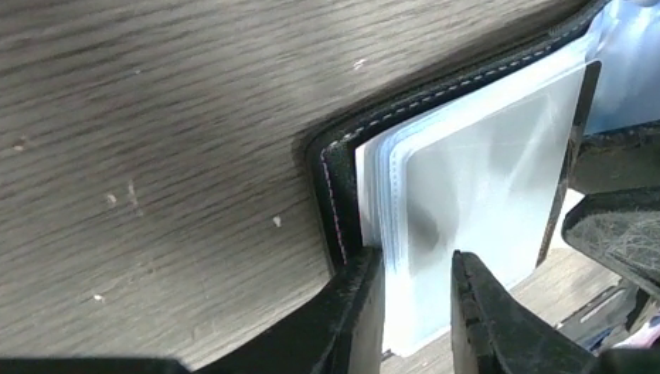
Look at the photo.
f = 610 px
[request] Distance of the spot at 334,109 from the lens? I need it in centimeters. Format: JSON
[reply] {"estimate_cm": 11.4}
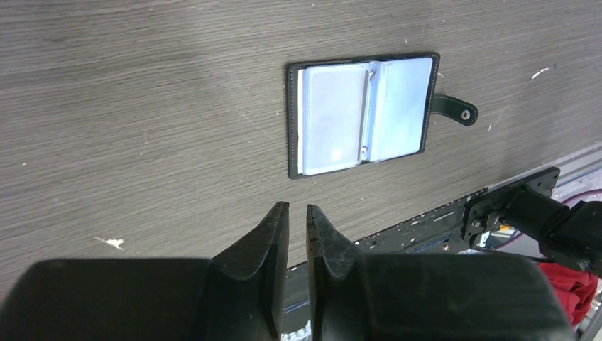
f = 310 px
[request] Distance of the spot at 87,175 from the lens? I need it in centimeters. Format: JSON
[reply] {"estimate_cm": 21.4}
